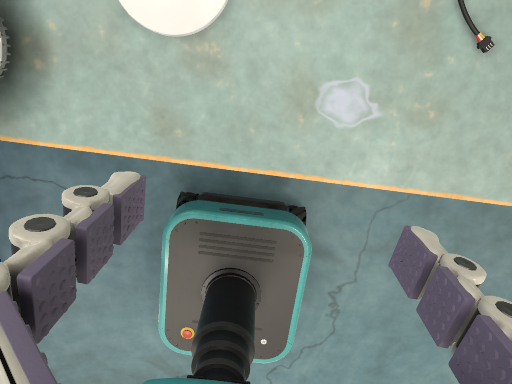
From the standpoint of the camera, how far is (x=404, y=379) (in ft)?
4.841

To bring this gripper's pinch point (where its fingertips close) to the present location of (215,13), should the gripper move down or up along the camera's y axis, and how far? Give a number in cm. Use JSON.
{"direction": "up", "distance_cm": 20.5}

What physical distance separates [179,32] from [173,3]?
28 mm

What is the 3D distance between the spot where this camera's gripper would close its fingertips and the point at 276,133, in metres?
0.260

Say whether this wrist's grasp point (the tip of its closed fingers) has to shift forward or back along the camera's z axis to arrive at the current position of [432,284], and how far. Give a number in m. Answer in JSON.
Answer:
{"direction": "back", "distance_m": 0.029}

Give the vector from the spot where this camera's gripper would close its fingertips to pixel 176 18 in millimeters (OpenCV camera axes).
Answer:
(-93, -200, 202)

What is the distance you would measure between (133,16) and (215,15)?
88mm

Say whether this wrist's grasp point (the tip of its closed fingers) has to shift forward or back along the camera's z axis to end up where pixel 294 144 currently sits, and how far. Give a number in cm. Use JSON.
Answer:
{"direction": "forward", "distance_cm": 24.9}

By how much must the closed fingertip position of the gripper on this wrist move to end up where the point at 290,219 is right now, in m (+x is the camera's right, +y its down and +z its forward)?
(0.101, 0.073, 0.874)

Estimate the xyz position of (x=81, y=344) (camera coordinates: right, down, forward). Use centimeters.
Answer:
(-77.0, 67.3, 143.7)

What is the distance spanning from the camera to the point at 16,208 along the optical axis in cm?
124.6

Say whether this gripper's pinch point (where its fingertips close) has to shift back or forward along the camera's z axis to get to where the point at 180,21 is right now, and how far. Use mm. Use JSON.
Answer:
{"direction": "forward", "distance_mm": 202}

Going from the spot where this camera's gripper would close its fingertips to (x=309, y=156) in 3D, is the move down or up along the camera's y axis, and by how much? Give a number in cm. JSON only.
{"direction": "up", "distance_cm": 5.7}

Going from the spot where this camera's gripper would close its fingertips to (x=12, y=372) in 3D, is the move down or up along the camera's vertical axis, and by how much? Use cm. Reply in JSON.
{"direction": "down", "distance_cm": 1.8}

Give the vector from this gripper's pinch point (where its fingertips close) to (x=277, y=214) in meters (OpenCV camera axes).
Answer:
(0.061, 0.059, 0.893)

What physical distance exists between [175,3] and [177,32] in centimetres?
2.8

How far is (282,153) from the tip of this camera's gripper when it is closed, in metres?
0.261

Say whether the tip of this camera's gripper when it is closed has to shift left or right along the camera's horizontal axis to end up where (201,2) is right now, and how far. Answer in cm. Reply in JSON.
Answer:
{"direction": "left", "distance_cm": 6.5}

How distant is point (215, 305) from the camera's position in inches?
35.33

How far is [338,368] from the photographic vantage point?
1.461m
